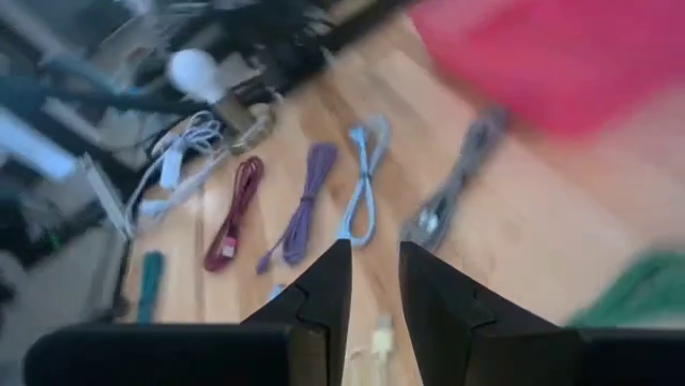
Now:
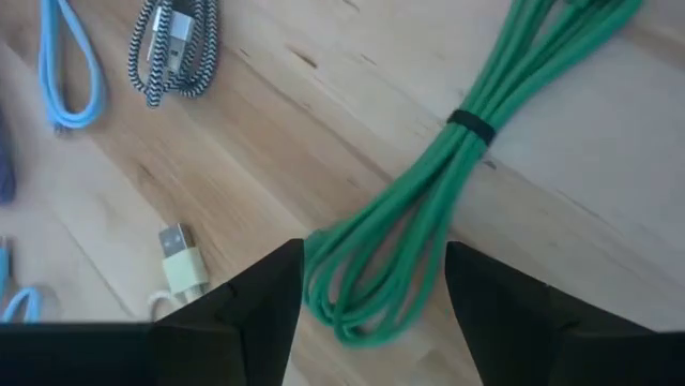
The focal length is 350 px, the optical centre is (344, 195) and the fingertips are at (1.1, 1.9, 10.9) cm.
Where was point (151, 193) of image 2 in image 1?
[377, 292]
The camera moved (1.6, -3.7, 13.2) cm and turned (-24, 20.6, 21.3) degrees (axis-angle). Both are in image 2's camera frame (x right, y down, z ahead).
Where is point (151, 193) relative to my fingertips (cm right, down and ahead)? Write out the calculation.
Match in image 1: (377, 292)
Lens distortion: small
Without the rotation = (377, 292) rotated by (24, -20.6, -21.3) degrees = (256, 150)
Parallax in x = 256 − 151 = 105 px
Pixels from centre = 256 − 344 = -88 px
Depth = (focal length × move right − pixels from centre × move ahead) ÷ parallax = (350 × 1.6 − (-88) × 13.2) ÷ 105 = (560 − (-1161.6)) ÷ 105 = 1721.6 ÷ 105 = 16.4 cm
Right of the camera = (x − centre x) × depth ÷ focal length = (151 − 344) × 16.4 ÷ 350 = -9.0 cm
Down from the camera = (y − centre y) × depth ÷ focal length = (193 − 195) × 16.4 ÷ 350 = -0.1 cm
Offset = (right, down, depth) − fingertips = (-9.0, -0.1, 16.4) − (1.1, 1.9, 10.9) = (-10.1, -2.0, 5.5) cm
Between the fingers? no
